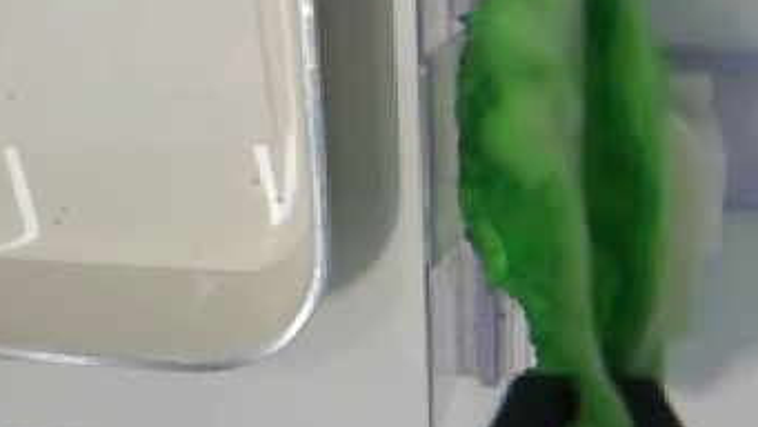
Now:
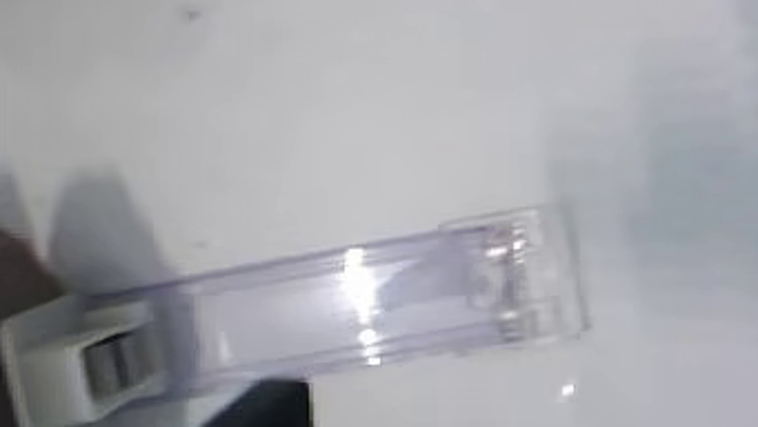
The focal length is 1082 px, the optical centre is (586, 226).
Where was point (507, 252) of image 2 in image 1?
out of view
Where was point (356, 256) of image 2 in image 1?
out of view
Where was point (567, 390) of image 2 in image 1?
out of view
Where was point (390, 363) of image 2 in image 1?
out of view
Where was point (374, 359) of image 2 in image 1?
out of view
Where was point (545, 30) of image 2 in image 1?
out of view
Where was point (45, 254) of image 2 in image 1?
out of view
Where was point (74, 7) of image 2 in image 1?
out of view
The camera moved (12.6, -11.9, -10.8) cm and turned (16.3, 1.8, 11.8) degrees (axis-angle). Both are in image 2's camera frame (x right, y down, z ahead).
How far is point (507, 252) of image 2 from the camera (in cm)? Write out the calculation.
Same point in image 1: out of view, so can't triangulate
Depth ≈ 30.8 cm
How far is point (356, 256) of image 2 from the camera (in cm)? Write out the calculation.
Same point in image 1: out of view, so can't triangulate
Depth ≈ 30.9 cm
